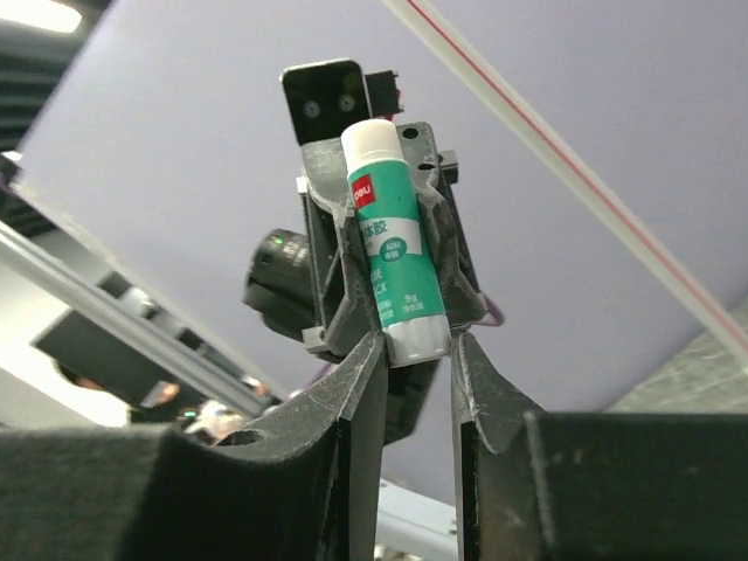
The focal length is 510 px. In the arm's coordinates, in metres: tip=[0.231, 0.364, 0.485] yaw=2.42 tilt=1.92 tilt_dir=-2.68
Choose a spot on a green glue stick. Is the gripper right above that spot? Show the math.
Green glue stick: at (403, 275)
Spot straight below the gripper: (423, 341)
Gap right in the image ≈ 0.011 m (measured in the arm's xy plane; from this camera angle, the point appears left of the landing spot)
Gap up in the image ≈ -0.001 m
Image right, in the arm's axes = (cos(yaw), sin(yaw)) = (cos(2.42), sin(2.42)) = (-0.751, 0.661)
Image up, in the arm's axes = (-sin(yaw), cos(yaw)) = (-0.661, -0.751)
Move = gap right × image right + gap up × image up = 0.011 × (-0.751, 0.661) + (-0.001) × (-0.661, -0.751) = (-0.008, 0.008) m
Goal = tip + move = (0.231, 0.364) + (-0.008, 0.008) = (0.223, 0.372) m
Distance to move = √((-0.008)² + 0.008²) = 0.011 m
Lined up (within 0.02 m)? 0.011 < 0.02, so yes
